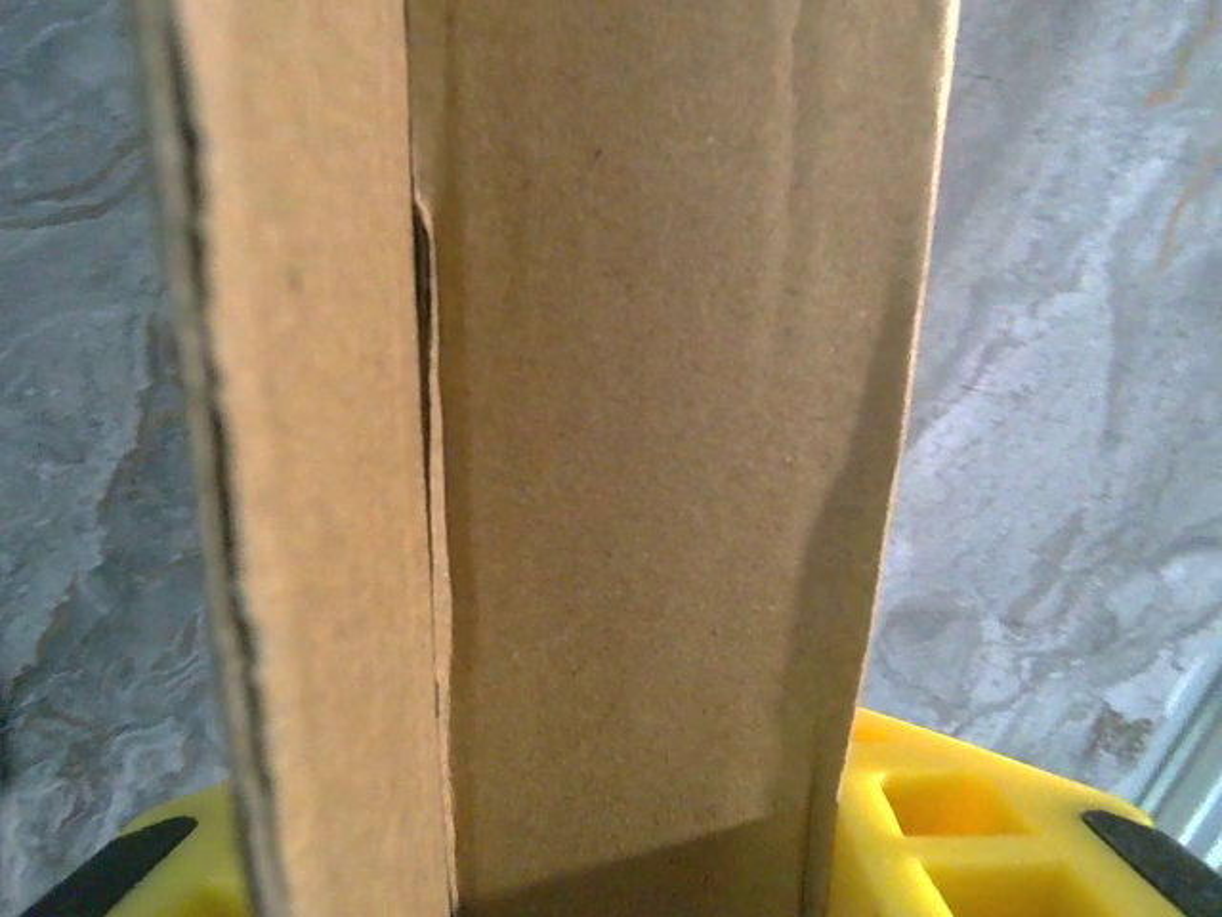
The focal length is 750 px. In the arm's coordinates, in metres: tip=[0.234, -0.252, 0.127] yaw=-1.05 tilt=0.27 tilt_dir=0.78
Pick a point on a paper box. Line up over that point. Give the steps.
Paper box: at (652, 478)
Going straight down, the gripper lands at: (630, 741)
Error right in the picture ≈ 0.004 m
Error up in the picture ≈ 0.038 m
Picture right, in the arm's axes = (cos(yaw), sin(yaw)) = (cos(-1.05), sin(-1.05)) = (0.498, -0.867)
Picture up, in the arm's axes = (-sin(yaw), cos(yaw)) = (0.867, 0.498)
Move = error right * picture right + error up * picture up = 0.004 * (0.498, -0.867) + 0.038 * (0.867, 0.498) = (0.035, 0.015) m
New position = tip + move = (0.234, -0.252) + (0.035, 0.015) = (0.269, -0.237) m
Length of the move = sqrt(0.035^2 + 0.015^2) = 0.038 m
Lined up already (within 0.02 m)? 0.038 >= 0.02, so no
